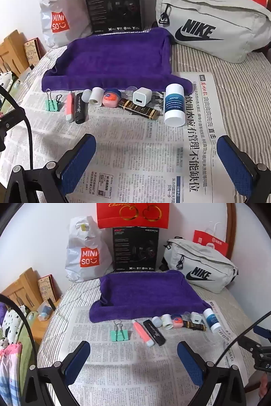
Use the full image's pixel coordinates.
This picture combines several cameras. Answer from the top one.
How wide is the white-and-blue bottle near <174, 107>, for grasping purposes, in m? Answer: 0.04 meters
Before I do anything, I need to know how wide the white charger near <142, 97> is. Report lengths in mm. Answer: 35 millimeters
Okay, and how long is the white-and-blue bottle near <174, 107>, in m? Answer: 0.08 meters
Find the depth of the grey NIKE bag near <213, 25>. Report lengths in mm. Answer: 324 millimeters
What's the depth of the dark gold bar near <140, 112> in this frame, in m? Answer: 0.26 meters
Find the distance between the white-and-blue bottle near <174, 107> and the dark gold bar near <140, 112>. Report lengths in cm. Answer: 7 centimeters
